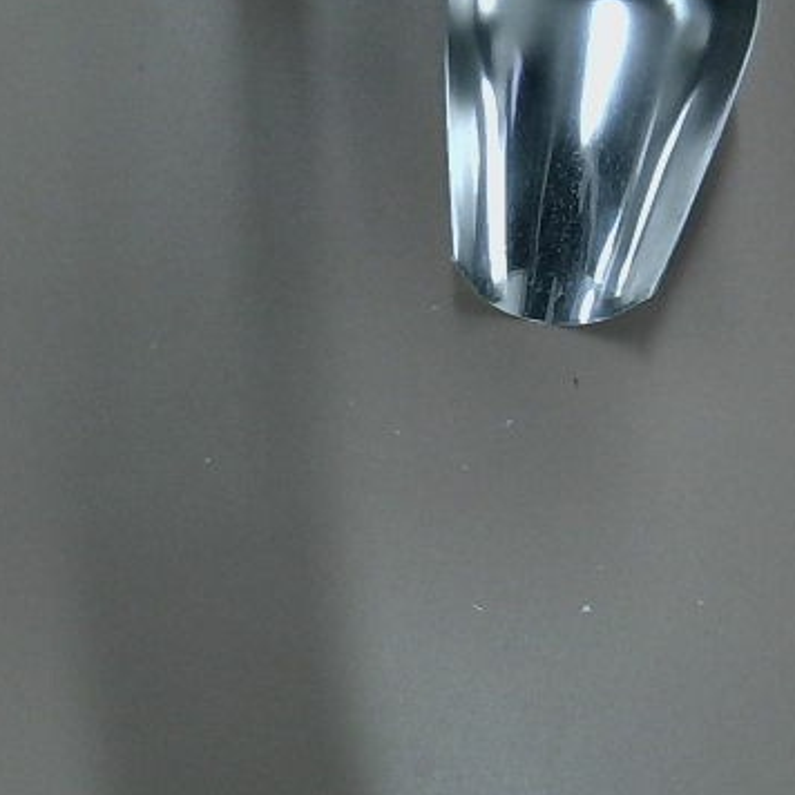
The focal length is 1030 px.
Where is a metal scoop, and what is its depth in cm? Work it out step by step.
Location: (599, 14)
Opposite edges: (447, 113), (729, 113)
Span in pixels = 729 − 447 = 282 px
Actual span ≈ 9.0 cm
Distance from the camera = focal length × actual span / span in pixels = 1030 × 9.0 / 282 = 32.9 cm
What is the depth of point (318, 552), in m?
0.362
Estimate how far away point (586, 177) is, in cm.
33.8
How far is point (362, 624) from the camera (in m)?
0.362
